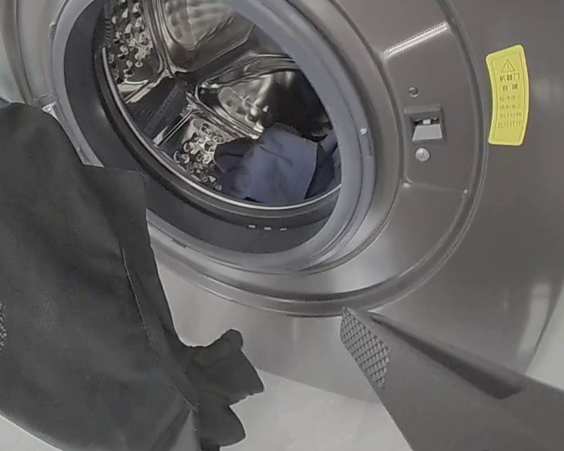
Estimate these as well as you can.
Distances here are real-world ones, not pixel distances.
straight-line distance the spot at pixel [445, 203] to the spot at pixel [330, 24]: 5.4 in
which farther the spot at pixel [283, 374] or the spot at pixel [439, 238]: The spot at pixel [283, 374]
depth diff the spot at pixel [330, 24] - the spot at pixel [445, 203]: -2.3 in
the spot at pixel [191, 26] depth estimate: 20.6 in
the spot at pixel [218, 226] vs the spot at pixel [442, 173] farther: The spot at pixel [218, 226]
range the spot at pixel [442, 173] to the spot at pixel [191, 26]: 19.0 in
